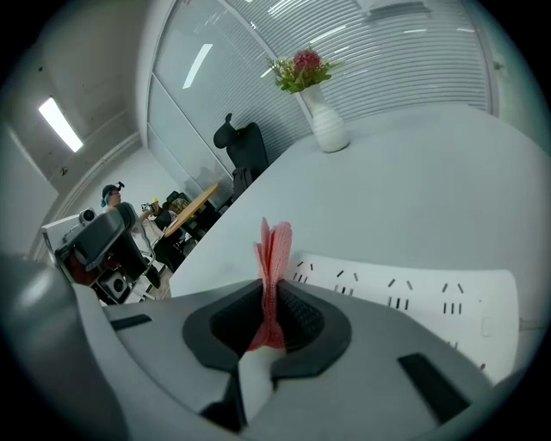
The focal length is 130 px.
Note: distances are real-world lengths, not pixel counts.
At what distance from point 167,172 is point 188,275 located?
11.648ft

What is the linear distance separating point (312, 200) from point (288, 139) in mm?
820

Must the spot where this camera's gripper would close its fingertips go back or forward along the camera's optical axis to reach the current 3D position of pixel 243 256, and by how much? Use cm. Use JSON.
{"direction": "forward", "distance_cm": 14.3}

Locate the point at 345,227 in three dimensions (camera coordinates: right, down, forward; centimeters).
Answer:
(10.3, 1.4, 17.0)

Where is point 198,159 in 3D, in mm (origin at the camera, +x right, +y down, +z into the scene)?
(-1046, -813, 1596)

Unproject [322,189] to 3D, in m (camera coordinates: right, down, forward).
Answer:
(0.106, -0.062, 0.267)

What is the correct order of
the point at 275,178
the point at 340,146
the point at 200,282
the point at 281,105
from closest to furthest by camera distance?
the point at 200,282
the point at 340,146
the point at 275,178
the point at 281,105

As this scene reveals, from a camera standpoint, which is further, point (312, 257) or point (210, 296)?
point (312, 257)

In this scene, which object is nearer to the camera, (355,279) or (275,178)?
(355,279)

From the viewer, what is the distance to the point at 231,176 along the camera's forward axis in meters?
1.528

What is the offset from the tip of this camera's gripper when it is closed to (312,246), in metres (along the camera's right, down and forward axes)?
(0.063, -0.011, 0.075)

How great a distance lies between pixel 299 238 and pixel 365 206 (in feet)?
0.379

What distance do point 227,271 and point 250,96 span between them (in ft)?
3.570

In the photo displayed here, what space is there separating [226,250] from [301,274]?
0.225m

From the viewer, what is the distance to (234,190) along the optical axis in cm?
109.2

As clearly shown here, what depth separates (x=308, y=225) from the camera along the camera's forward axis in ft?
0.704

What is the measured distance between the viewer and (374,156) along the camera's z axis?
243 mm

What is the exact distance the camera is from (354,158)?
280 mm

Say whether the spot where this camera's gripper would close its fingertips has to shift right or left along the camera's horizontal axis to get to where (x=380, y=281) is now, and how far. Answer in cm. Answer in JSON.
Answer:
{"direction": "right", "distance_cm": 9.1}

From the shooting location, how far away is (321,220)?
205 mm

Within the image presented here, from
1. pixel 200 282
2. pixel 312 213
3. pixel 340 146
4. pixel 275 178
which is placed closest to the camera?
pixel 312 213

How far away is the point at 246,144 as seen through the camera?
88.7 cm

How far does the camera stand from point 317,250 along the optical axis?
6.79 inches

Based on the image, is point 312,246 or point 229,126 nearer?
point 312,246

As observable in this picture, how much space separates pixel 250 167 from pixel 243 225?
783 millimetres

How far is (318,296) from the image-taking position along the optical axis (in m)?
0.073

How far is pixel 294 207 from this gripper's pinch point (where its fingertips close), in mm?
192
